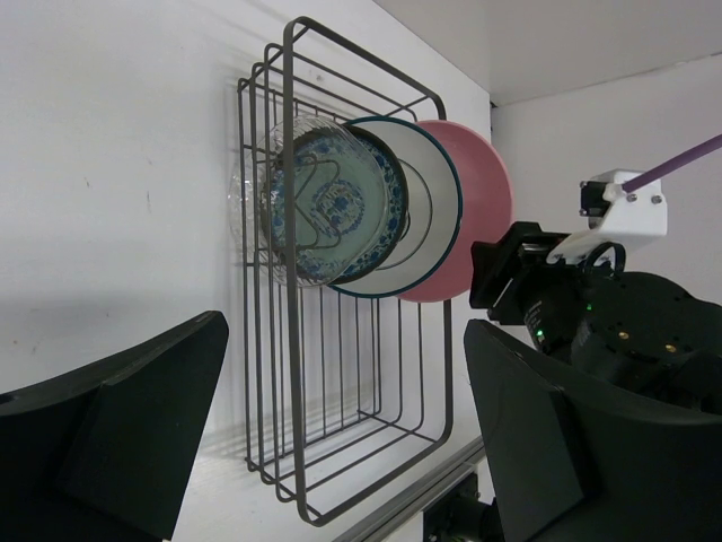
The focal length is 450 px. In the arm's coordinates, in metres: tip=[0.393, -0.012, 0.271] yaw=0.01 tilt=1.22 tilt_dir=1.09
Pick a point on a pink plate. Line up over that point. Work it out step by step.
Pink plate: pixel (480, 166)
Going straight down, the gripper lands at: (64, 318)
Error right in the picture ≈ 0.317 m
Error up in the picture ≈ 0.160 m
Picture right, in the arm's axes = (cos(yaw), sin(yaw)) = (cos(0.01), sin(0.01)) = (1.000, 0.010)
Picture up, in the arm's axes = (-sin(yaw), cos(yaw)) = (-0.010, 1.000)
Move = error right × picture right + error up × picture up = 0.317 × (1.000, 0.010) + 0.160 × (-0.010, 1.000) = (0.315, 0.163) m
Target = tip + move = (0.393, -0.012) + (0.315, 0.163) = (0.708, 0.151) m
Length of the move = √(0.315² + 0.163²) = 0.355 m
Lined up before moving (within 0.02 m)? 0.355 ≥ 0.02, so no
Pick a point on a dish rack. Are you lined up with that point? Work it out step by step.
Dish rack: pixel (342, 369)
Going straight down, the gripper lands at: (64, 318)
Error right in the picture ≈ 0.303 m
Error up in the picture ≈ -0.062 m
Picture right, in the arm's axes = (cos(yaw), sin(yaw)) = (cos(0.01), sin(0.01)) = (1.000, 0.010)
Picture up, in the arm's axes = (-sin(yaw), cos(yaw)) = (-0.010, 1.000)
Move = error right × picture right + error up × picture up = 0.303 × (1.000, 0.010) + (-0.062) × (-0.010, 1.000) = (0.304, -0.059) m
Target = tip + move = (0.393, -0.012) + (0.304, -0.059) = (0.697, -0.071) m
Length of the move = √(0.304² + (-0.059)²) = 0.310 m
Lined up (within 0.02 m)? 0.310 ≥ 0.02, so no
